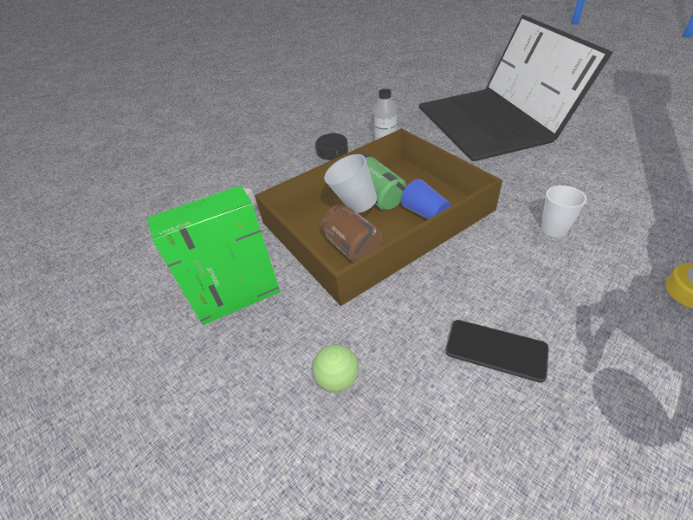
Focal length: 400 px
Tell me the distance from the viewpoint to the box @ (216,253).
Looking through the camera, the box @ (216,253) is about 612 mm away.

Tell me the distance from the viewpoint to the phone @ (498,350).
Looking through the camera, the phone @ (498,350) is about 599 mm away.

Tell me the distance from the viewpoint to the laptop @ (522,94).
Looking through the camera, the laptop @ (522,94) is about 1089 mm away.

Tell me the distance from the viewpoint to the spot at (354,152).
Looking through the camera, the spot at (354,152) is about 910 mm away.

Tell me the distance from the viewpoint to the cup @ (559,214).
Looking through the camera, the cup @ (559,214) is about 722 mm away.

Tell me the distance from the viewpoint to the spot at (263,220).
Looking through the camera, the spot at (263,220) is about 862 mm away.

